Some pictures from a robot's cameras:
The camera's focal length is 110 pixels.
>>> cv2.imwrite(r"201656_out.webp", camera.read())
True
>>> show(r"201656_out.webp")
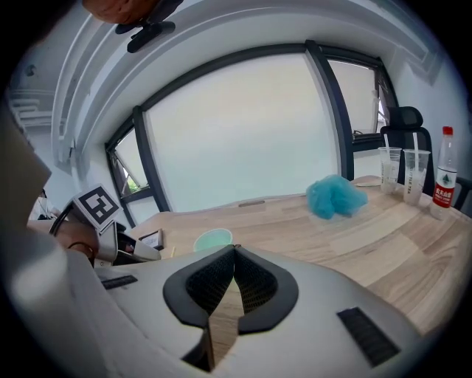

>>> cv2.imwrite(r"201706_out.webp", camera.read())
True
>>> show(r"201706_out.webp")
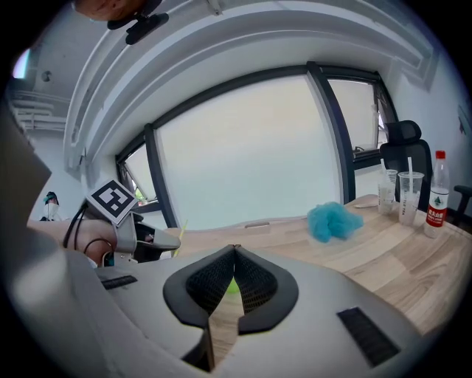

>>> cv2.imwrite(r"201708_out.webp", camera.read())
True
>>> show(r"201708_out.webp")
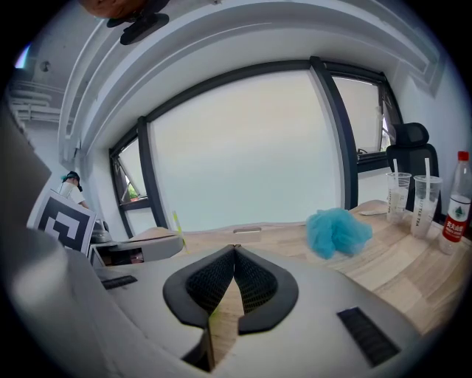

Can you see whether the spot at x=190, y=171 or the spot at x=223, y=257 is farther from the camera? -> spot at x=190, y=171
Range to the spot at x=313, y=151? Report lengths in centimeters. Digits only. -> 65
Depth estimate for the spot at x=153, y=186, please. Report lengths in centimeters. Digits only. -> 90
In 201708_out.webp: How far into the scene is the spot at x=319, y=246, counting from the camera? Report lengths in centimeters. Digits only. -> 22
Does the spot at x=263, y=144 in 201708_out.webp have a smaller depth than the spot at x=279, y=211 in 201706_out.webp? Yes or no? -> Yes.
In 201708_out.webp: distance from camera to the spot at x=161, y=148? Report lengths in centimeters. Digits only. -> 88
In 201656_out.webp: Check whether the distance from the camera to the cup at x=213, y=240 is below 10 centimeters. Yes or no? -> No.
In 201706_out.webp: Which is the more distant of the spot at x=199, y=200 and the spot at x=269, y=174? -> spot at x=199, y=200
